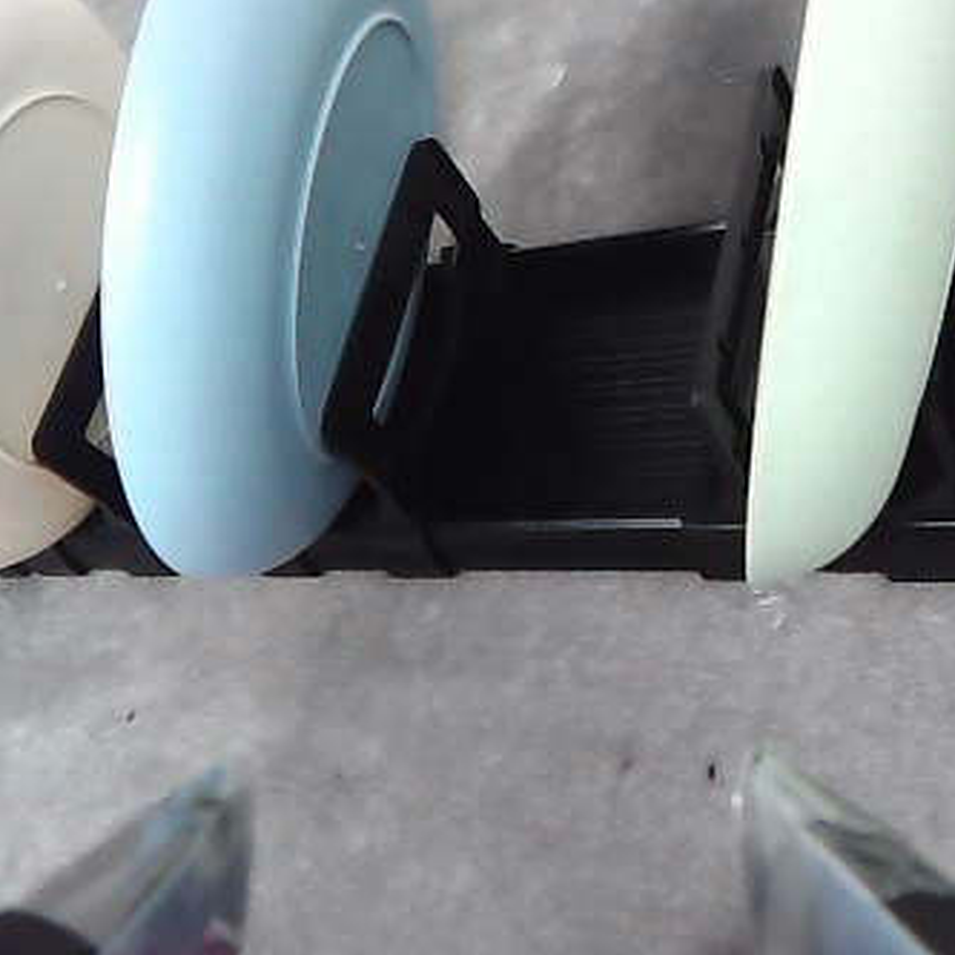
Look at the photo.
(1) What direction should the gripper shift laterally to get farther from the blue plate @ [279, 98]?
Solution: right
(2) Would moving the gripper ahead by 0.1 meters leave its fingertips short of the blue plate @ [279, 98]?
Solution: yep
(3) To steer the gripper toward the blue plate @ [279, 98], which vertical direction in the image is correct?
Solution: up
